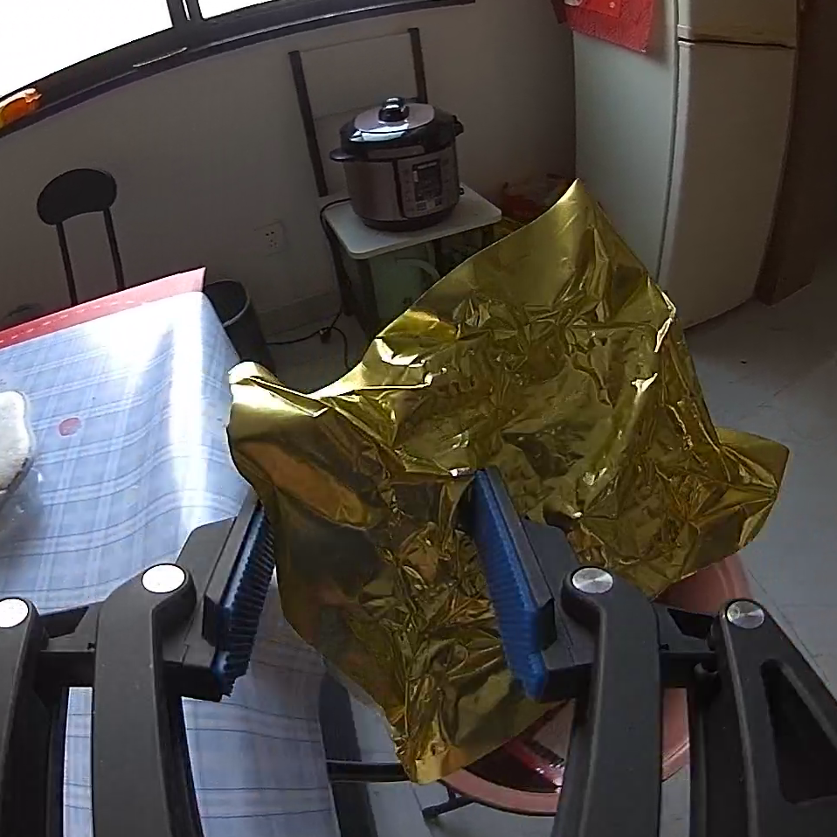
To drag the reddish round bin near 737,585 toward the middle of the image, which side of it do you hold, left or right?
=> left
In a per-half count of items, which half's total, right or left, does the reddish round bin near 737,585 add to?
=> right
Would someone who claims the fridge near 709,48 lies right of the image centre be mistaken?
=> no
